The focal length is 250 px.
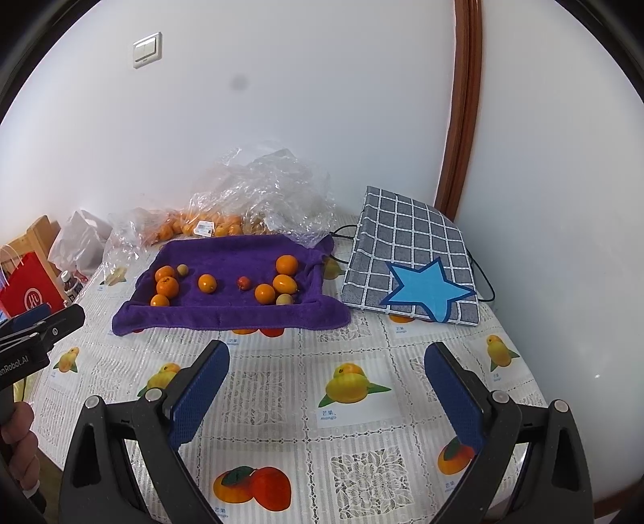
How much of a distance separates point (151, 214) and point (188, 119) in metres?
0.262

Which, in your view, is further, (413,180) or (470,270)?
(413,180)

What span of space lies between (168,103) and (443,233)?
2.461ft

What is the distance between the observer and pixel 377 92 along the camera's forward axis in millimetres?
476

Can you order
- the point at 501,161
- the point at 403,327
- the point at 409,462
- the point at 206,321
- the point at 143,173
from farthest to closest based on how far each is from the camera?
the point at 143,173 > the point at 501,161 > the point at 403,327 > the point at 206,321 > the point at 409,462

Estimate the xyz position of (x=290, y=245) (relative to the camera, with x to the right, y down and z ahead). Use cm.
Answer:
(-7.4, -5.7, 49.4)

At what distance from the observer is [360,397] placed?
26.8 centimetres

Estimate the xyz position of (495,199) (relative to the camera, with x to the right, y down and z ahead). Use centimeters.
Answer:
(39.2, -17.3, 45.9)

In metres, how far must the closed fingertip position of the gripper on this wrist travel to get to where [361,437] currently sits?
0.179

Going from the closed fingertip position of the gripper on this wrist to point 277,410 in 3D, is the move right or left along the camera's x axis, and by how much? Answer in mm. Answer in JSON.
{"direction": "left", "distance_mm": 59}

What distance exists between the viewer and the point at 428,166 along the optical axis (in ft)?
1.988

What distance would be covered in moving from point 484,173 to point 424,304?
395 millimetres

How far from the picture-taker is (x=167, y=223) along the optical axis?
538mm

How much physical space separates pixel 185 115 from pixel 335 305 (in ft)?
1.919

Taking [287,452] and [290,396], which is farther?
[290,396]

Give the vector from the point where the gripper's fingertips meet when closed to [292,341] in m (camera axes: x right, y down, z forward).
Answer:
(-0.051, 0.058, 0.207)

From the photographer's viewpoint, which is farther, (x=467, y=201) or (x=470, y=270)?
(x=467, y=201)

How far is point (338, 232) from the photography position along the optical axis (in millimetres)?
562

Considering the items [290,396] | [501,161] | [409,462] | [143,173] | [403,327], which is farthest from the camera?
[143,173]

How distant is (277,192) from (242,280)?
0.755 ft

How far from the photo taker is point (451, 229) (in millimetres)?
505

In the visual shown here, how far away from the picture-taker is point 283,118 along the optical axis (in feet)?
1.652

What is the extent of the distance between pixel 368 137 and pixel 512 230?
1.344 feet

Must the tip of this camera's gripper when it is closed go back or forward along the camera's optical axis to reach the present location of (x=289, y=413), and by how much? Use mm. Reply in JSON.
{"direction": "forward", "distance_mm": 120}

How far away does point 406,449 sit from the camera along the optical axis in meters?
0.213

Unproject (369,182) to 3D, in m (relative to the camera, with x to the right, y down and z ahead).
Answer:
(0.113, -0.247, 0.630)

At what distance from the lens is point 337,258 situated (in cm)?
50.1
